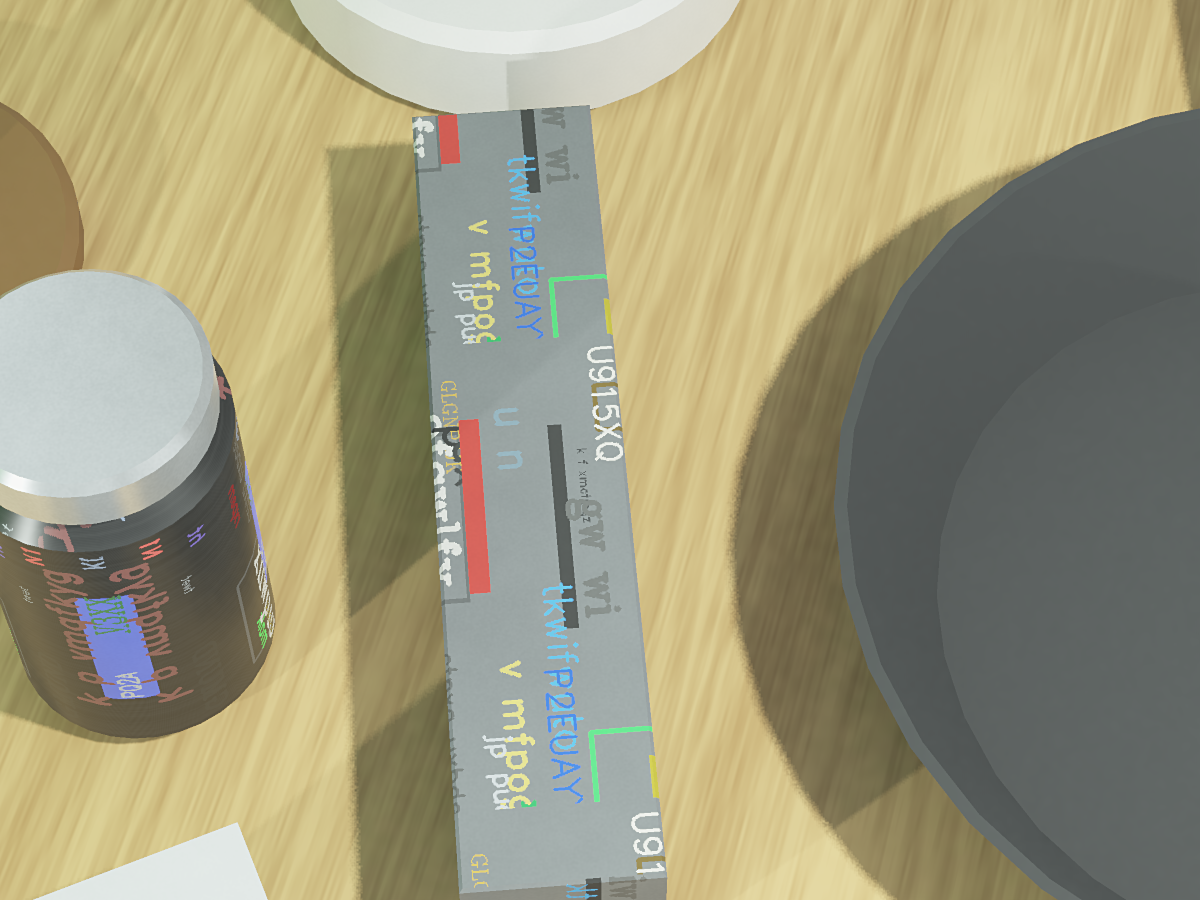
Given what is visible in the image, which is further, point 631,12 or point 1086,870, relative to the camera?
point 631,12

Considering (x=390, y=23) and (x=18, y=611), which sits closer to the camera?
(x=18, y=611)

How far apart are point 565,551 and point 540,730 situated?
1.78 inches

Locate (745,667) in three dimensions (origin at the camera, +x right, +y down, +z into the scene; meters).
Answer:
(0.034, 0.051, 0.703)

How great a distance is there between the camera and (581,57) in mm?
765

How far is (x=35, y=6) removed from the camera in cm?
80.9

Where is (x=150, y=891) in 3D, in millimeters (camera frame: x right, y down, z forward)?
(-94, 92, 623)

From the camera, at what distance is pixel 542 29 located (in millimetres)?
759

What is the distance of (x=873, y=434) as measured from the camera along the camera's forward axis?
0.69 metres

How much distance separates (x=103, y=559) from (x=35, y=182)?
17.6 centimetres

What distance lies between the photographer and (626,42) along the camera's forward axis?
767mm

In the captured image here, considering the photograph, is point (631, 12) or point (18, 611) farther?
point (631, 12)

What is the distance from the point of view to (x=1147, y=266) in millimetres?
746

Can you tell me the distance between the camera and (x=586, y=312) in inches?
27.85

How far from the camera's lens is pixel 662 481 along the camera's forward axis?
730mm

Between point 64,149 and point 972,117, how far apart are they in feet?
0.79

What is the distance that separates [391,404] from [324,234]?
5.5 centimetres
